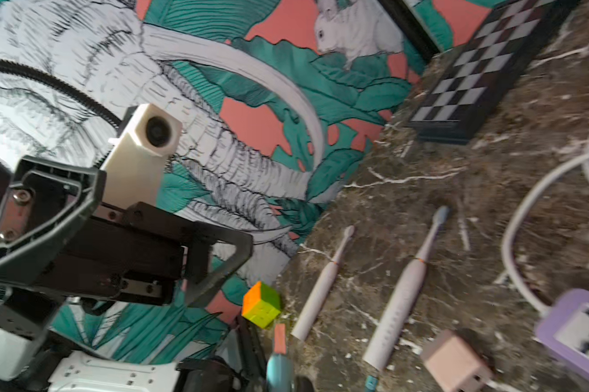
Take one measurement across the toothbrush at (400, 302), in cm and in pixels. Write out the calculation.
Actual span ≈ 20.8 cm
Edge pixels: (372, 365), (446, 206)
Span in the image = √((446 - 372)² + (365 - 206)²) = 175 px
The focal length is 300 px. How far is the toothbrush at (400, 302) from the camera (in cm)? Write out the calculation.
Depth = focal length · actual span / span in the image = 300 · 20.8 / 175 = 35.7 cm
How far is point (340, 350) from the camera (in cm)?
42.3
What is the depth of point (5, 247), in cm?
14.9
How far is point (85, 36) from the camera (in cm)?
54.8
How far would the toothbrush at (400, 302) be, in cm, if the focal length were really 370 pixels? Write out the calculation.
Depth = focal length · actual span / span in the image = 370 · 20.8 / 175 = 44.0 cm
